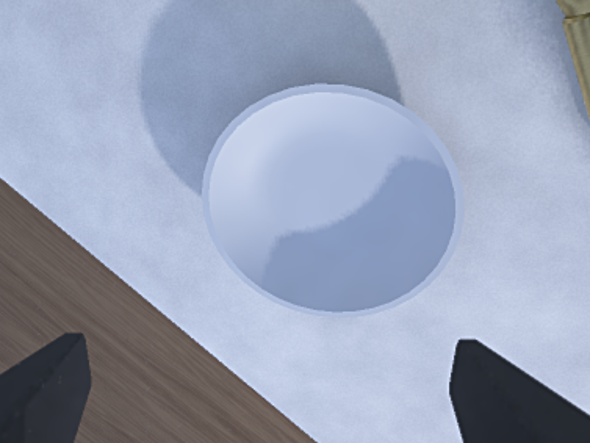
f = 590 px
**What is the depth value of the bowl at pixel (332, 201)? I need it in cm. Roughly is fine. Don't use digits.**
twenty-five centimetres

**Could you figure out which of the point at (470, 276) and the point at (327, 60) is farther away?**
the point at (470, 276)

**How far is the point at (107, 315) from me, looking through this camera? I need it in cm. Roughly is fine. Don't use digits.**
one hundred fifty-eight centimetres

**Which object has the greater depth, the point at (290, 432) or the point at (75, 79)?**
the point at (290, 432)

